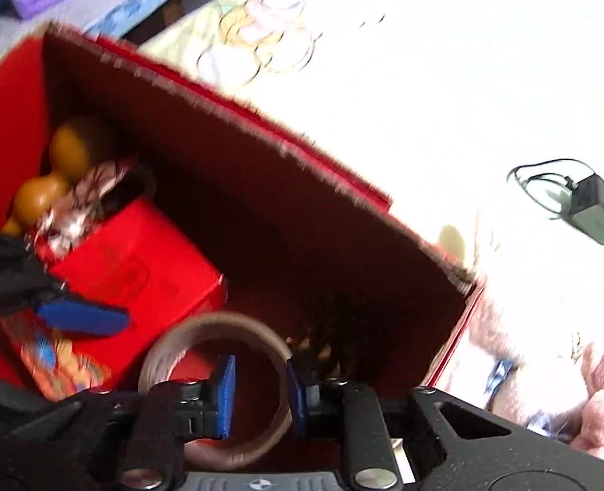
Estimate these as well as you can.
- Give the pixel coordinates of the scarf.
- not found
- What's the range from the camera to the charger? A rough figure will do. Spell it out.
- thirty centimetres
